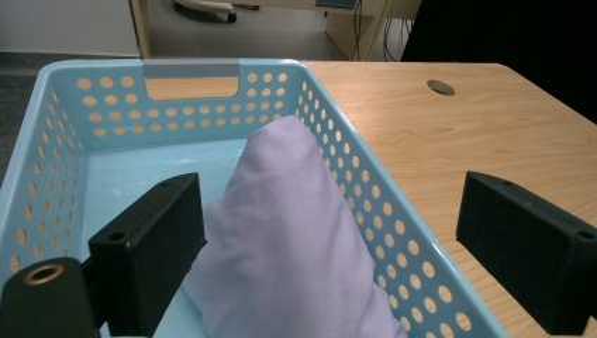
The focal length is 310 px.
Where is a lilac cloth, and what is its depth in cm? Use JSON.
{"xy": [279, 282], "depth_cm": 14.9}
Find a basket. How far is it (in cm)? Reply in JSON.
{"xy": [109, 140], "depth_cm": 27.3}
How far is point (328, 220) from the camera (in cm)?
16.3
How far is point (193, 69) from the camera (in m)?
0.263
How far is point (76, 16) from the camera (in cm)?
121.1
